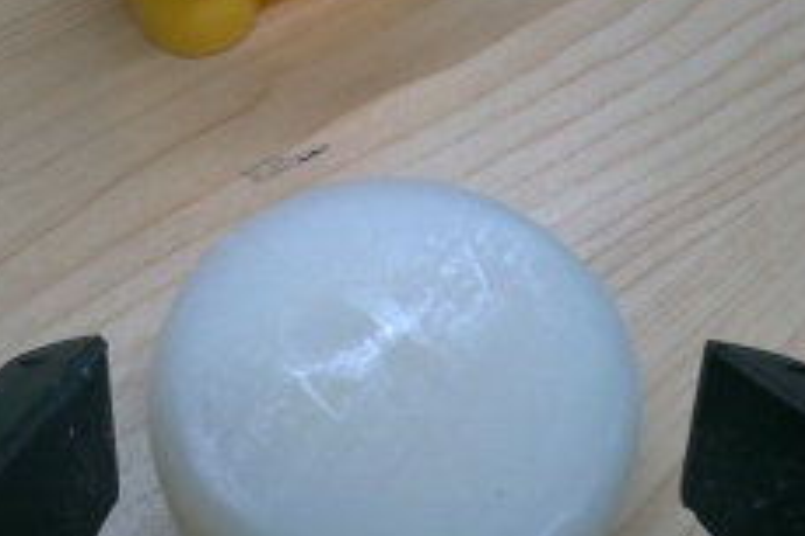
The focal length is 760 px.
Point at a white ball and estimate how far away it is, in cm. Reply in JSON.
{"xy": [397, 411], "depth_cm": 9.2}
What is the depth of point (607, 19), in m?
0.180
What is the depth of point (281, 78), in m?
0.172
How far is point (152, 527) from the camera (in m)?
0.124
